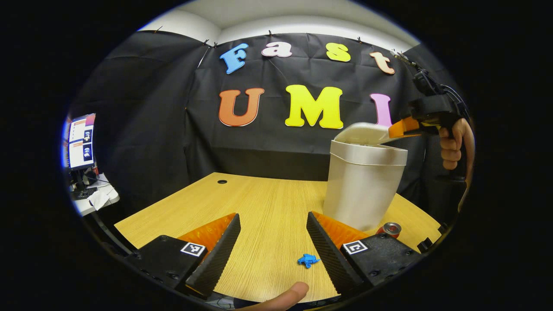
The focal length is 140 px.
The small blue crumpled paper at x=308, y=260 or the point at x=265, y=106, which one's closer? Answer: The small blue crumpled paper at x=308, y=260, it seems.
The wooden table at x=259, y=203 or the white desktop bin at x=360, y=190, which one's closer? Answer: The white desktop bin, it seems.
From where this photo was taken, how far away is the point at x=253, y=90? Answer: The camera is 74.4 centimeters from the point at x=253, y=90.
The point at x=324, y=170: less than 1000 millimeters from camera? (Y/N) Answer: Y
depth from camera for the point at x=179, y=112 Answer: Maybe 69.6 centimeters.
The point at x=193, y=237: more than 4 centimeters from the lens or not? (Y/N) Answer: Y
